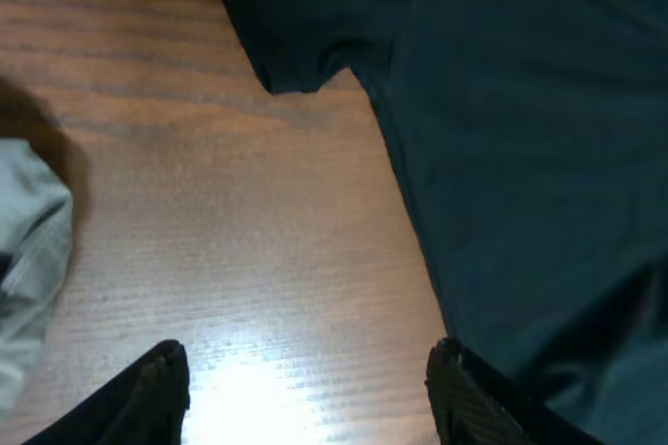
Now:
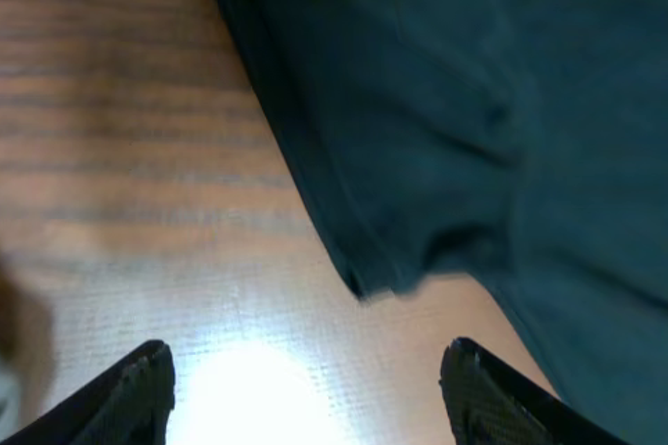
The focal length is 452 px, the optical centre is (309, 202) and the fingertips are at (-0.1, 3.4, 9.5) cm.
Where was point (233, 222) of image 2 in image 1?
[223, 103]
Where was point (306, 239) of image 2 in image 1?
[279, 121]
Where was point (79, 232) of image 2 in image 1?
[111, 103]
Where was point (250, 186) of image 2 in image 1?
[235, 76]
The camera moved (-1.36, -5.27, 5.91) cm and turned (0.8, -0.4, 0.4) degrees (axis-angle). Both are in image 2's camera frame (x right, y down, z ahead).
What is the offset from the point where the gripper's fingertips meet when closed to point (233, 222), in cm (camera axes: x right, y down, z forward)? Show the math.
In image 1: (223, 103)
Lens distortion: small
Corrected for the turn = (223, 103) rotated by (-0.8, 0.4, -0.4) degrees = (226, 110)
Parallax in y = 110 - 222 = -112 px
Pixels from centre = 110 - 202 = -92 px
Depth = (focal length × move down - pixels from centre × move ahead) / parallax = (452 × (-5.27) - (-92) × 5.91) / (-112) = (-2382.04 - (-543.72)) / (-112) = -1838.32 / (-112) = 16.4 cm
Right of the camera = (x - centre x) × depth / focal length = (233 - 309) × 16.4 / 452 = -2.8 cm
Down from the camera = (y - centre y) × depth / focal length = (222 - 202) × 16.4 / 452 = 0.7 cm
Offset = (right, down, depth) - fingertips = (-2.8, 0.7, 16.4) - (-0.1, 3.4, 9.5) = (-2.7, -2.7, 6.9) cm
Would the fingertips close on that exact spot? no
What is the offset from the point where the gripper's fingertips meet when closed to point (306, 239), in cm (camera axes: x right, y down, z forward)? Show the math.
In image 1: (279, 121)
Lens distortion: small
Corrected for the turn = (279, 121) rotated by (-0.8, 0.4, -0.4) degrees = (282, 128)
Parallax in y = 128 - 239 = -111 px
Pixels from centre = 128 - 202 = -74 px
Depth = (focal length × move down - pixels from centre × move ahead) / parallax = (452 × (-5.27) - (-74) × 5.91) / (-111) = (-2382.04 - (-437.34)) / (-111) = -1944.7 / (-111) = 17.5 cm
Right of the camera = (x - centre x) × depth / focal length = (306 - 309) × 17.5 / 452 = -0.1 cm
Down from the camera = (y - centre y) × depth / focal length = (239 - 202) × 17.5 / 452 = 1.4 cm
Offset = (right, down, depth) - fingertips = (-0.1, 1.4, 17.5) - (-0.1, 3.4, 9.5) = (0.0, -2.0, 8.0) cm
Would the fingertips close on that exact spot? no
